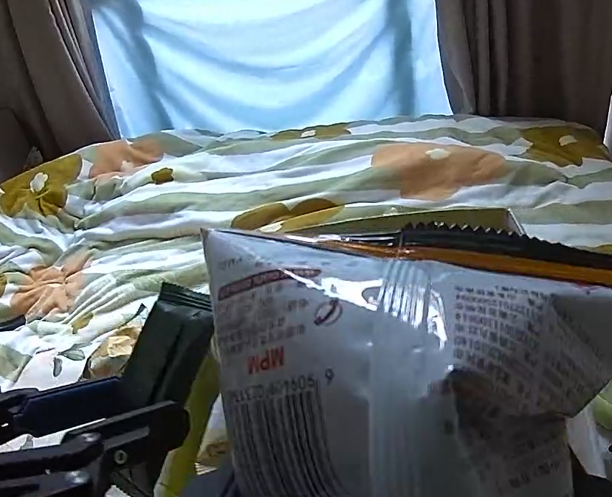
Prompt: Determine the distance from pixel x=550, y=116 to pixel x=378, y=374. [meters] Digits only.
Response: 1.553

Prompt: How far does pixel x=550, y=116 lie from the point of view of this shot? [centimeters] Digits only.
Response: 132.1

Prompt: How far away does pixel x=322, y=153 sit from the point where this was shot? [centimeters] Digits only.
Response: 114.2

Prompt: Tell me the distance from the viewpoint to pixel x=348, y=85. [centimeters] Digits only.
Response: 155.0

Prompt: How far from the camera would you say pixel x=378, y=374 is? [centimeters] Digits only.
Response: 7.1

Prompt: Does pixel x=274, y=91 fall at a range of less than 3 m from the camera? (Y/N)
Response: Y

